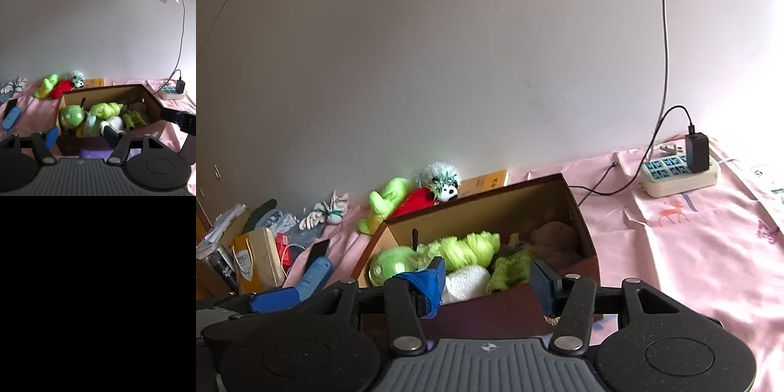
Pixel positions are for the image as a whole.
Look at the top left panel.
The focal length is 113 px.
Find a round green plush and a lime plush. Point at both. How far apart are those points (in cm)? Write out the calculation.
Round green plush: at (72, 116), depth ≈ 32.2 cm
Lime plush: at (47, 87), depth ≈ 58.9 cm
Difference in the image plane ≈ 20.1 cm
Depth difference = 58.9 − 32.2 = 26.7 cm
Total distance = √(difference in the image plane² + depth difference²) = √(20.1² + 26.7²) = 33.4 cm
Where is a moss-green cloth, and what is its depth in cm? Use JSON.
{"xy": [133, 120], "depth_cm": 30.2}
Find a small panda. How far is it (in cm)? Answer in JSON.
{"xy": [78, 78], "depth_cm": 64.7}
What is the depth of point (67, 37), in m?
0.585
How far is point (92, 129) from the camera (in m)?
0.311
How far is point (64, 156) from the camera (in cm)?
31.4
